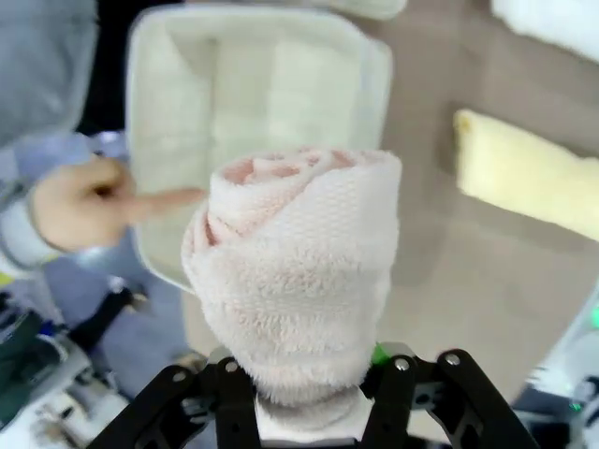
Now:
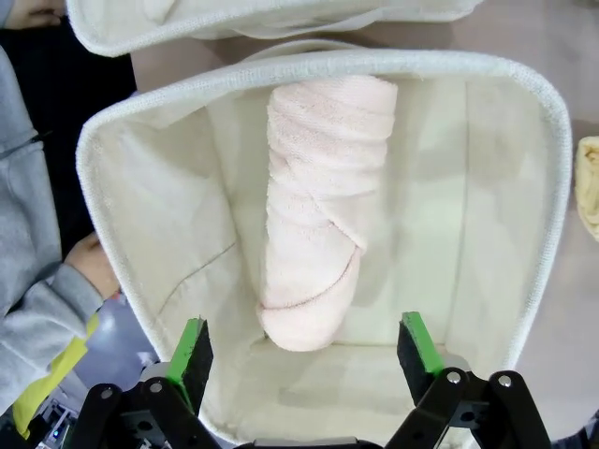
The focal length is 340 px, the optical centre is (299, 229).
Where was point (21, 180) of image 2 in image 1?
[79, 59]
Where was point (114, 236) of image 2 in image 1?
[138, 81]
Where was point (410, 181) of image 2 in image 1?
[329, 119]
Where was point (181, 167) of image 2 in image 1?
[188, 67]
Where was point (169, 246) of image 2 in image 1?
[164, 107]
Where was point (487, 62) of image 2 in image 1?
[318, 17]
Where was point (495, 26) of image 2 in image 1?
[412, 28]
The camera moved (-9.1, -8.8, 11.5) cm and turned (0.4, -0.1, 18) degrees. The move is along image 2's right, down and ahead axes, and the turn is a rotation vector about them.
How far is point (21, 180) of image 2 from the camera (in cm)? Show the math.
Same point in image 1: (79, 59)
Lens distortion: too large to triangulate
Depth by eye ≈ 29.3 cm
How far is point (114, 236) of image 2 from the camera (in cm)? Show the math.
Same point in image 1: (138, 81)
Lens distortion: too large to triangulate
Depth by eye ≈ 16.2 cm
